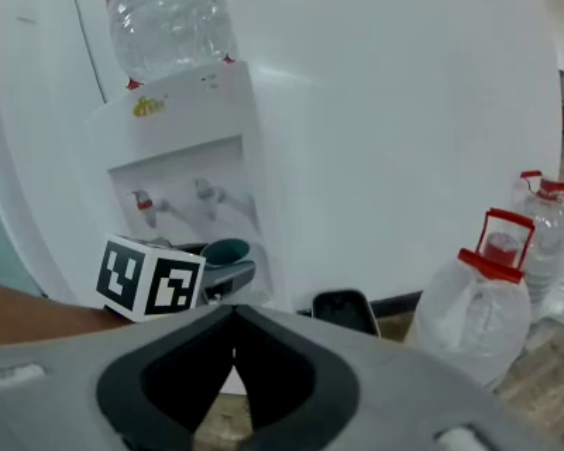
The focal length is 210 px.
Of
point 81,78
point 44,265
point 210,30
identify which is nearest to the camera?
point 210,30

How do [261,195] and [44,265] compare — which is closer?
[261,195]

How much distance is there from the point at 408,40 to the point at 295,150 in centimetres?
44.4

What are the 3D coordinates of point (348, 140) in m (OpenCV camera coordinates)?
(0.186, -0.223, 0.547)

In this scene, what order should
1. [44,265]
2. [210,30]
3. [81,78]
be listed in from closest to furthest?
[210,30]
[81,78]
[44,265]

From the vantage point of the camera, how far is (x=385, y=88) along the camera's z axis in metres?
0.485

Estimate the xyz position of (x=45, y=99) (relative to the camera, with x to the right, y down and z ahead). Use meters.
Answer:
(-0.818, -0.433, 0.380)

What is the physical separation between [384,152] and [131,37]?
0.650 metres

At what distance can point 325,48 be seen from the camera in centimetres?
43.8

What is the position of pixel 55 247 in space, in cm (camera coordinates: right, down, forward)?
(-80.8, 11.3, 51.4)

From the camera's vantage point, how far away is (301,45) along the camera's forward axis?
43.3 cm

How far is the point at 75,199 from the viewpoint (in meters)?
0.554

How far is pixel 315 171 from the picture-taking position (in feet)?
1.911

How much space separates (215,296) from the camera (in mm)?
253

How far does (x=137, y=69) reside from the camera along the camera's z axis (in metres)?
0.271

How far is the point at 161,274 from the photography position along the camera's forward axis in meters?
0.165

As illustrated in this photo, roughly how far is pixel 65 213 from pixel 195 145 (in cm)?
70.8

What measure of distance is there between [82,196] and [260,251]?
0.736m

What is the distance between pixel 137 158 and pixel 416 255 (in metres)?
0.855

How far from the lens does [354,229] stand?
0.665 metres

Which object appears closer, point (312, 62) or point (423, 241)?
point (312, 62)

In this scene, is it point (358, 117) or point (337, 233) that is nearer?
point (358, 117)

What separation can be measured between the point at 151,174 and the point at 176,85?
148mm
